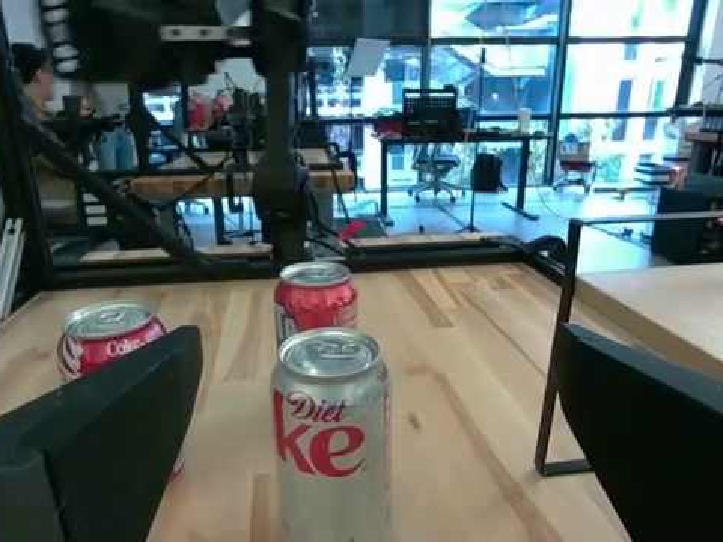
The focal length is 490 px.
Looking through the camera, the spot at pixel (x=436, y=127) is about 350 cm away.
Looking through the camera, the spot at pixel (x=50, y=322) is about 58 cm away.
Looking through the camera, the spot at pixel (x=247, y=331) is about 56 cm away.
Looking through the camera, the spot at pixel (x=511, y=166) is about 383 cm away.
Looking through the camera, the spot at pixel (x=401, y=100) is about 366 cm away.
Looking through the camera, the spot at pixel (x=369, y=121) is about 350 cm away.
